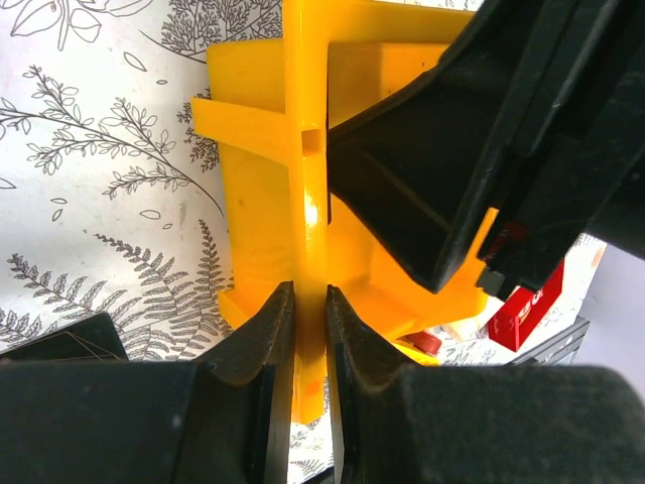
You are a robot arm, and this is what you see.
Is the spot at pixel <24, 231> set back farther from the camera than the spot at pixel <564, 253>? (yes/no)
Yes.
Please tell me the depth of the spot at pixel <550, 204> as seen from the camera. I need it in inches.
3.6
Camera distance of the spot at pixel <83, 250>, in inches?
6.2
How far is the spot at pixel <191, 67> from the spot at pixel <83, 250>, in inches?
3.4
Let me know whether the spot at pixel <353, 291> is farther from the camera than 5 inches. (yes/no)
Yes.
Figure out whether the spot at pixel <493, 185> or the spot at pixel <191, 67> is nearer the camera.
spot at pixel <493, 185>
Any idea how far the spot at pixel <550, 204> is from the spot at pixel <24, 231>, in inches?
6.7
